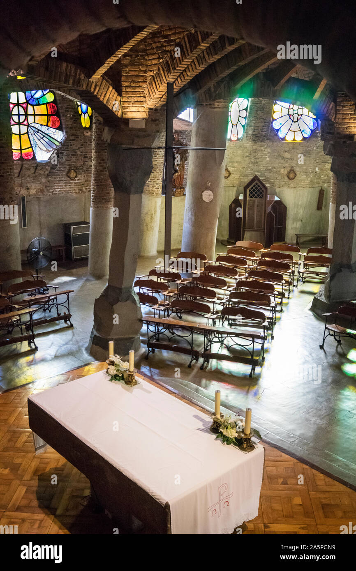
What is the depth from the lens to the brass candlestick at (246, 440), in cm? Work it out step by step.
Opposite edges: (244, 428), (244, 451)
Actual span across the view: about 22.1 cm
Apparent span = 451 - 428 = 23 px
Focal length: about 520 px
Distance = focal length * actual span / apparent span = 520 * 22.1 / 23 = 499.7 cm
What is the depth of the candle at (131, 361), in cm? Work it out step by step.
Opposite edges: (131, 350), (131, 372)
Actual span across the view: about 26.2 cm
Apparent span = 372 - 350 = 22 px
Distance = focal length * actual span / apparent span = 520 * 26.2 / 22 = 619.3 cm
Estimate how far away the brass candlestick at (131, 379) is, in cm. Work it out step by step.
Opposite edges: (128, 369), (128, 386)
Actual span across the view: about 19.7 cm
Apparent span = 386 - 369 = 17 px
Distance = focal length * actual span / apparent span = 520 * 19.7 / 17 = 602.6 cm
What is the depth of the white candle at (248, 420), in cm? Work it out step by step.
Opposite edges: (249, 408), (246, 435)
Actual span across the view: about 25.2 cm
Apparent span = sqrt((249 - 246)^2 + (435 - 408)^2) = 27 px
Distance = focal length * actual span / apparent span = 520 * 25.2 / 27 = 485.3 cm
